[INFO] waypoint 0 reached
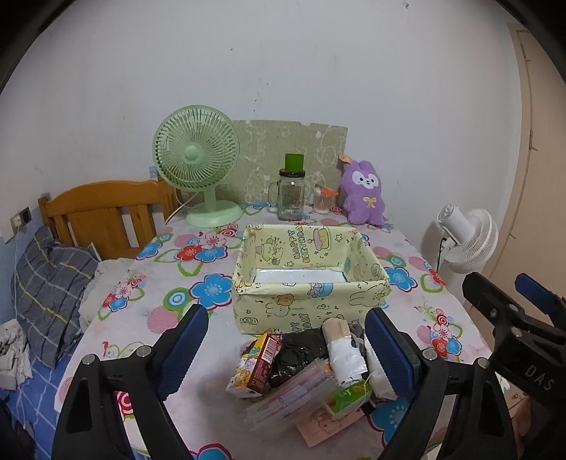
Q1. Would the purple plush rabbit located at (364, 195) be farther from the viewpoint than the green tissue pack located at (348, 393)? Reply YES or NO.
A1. YES

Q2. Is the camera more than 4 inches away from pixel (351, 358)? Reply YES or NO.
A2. YES

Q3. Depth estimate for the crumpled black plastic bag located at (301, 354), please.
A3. 8.9 inches

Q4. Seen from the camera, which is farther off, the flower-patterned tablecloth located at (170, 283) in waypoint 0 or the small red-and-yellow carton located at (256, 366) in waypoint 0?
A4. the flower-patterned tablecloth

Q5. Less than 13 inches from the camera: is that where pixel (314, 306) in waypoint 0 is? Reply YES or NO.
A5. YES

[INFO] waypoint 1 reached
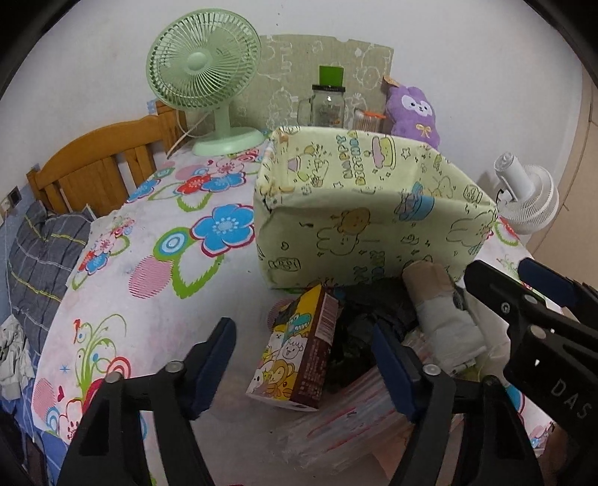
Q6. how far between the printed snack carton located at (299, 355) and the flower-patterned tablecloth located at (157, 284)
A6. 6.7 inches

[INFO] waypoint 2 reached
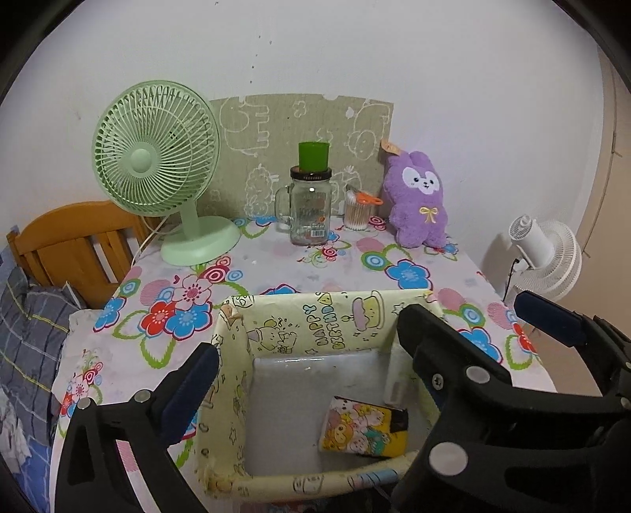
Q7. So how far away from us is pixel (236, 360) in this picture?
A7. 7.8 inches

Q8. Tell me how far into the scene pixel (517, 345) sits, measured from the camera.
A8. 10.6 inches

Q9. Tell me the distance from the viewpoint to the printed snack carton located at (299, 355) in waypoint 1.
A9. 4.4 inches

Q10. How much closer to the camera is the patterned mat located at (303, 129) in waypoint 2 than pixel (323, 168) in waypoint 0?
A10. 9.6 inches

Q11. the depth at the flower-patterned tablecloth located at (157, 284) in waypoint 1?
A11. 7.8 inches

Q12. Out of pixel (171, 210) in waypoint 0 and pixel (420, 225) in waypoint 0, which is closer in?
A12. pixel (171, 210) in waypoint 0

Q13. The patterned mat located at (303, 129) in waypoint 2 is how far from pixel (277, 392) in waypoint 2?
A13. 18.8 inches

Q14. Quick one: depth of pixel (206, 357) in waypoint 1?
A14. 3.2 inches

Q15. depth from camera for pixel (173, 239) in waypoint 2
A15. 16.9 inches

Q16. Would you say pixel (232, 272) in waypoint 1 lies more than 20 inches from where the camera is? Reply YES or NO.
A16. NO

